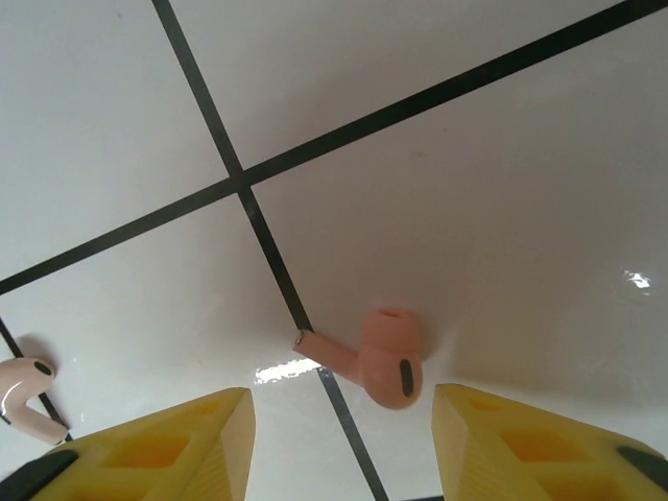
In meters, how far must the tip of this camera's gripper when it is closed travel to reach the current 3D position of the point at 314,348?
0.019

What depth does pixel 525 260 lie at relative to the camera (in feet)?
0.296

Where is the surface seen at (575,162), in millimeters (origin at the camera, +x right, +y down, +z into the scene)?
(49, -19, 83)

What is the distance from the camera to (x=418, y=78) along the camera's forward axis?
3.35 inches

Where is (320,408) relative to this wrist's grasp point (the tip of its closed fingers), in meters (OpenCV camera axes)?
(-0.006, 0.008, 0.021)

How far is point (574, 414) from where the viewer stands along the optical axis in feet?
0.321

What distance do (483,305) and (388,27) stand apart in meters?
0.064

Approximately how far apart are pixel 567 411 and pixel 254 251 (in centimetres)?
8.6

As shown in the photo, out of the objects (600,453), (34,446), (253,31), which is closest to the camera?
(600,453)

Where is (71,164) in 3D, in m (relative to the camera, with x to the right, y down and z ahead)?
(-0.071, -0.024, 0.110)

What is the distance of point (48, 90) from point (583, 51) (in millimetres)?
124

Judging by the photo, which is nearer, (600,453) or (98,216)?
(600,453)

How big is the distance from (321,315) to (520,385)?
51 mm

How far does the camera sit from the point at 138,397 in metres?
0.128

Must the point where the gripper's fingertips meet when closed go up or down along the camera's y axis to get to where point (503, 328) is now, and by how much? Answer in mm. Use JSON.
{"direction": "up", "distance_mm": 17}

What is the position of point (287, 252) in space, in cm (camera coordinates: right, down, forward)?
(-1.1, -0.1, 10.3)

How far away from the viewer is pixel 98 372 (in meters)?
0.129

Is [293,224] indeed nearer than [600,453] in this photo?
No

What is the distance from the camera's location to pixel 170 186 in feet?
0.345

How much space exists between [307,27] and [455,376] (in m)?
0.087

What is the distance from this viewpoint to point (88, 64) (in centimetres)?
10.1

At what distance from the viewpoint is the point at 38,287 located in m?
0.125

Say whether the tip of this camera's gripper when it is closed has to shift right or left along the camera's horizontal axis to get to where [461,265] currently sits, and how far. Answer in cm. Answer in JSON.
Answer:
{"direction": "right", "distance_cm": 2.7}

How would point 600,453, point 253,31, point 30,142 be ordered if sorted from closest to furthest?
1. point 600,453
2. point 253,31
3. point 30,142

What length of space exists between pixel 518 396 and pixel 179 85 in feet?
0.363

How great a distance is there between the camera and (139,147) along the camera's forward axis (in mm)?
104

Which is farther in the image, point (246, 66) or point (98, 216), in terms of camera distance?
point (98, 216)
